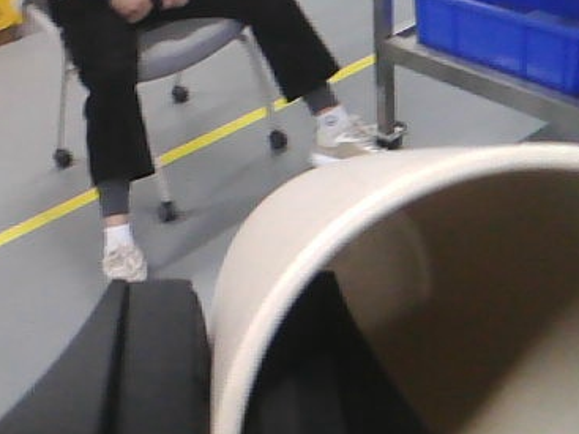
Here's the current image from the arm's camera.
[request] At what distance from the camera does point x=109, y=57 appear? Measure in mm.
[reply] 1867 millimetres.
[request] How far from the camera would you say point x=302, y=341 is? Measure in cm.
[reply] 10 centimetres.
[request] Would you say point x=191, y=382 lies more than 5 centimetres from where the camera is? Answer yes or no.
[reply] Yes.
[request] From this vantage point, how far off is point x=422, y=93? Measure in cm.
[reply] 250 centimetres.
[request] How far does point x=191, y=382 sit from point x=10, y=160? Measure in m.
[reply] 2.56 metres.
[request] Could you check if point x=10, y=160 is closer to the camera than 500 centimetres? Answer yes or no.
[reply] Yes.
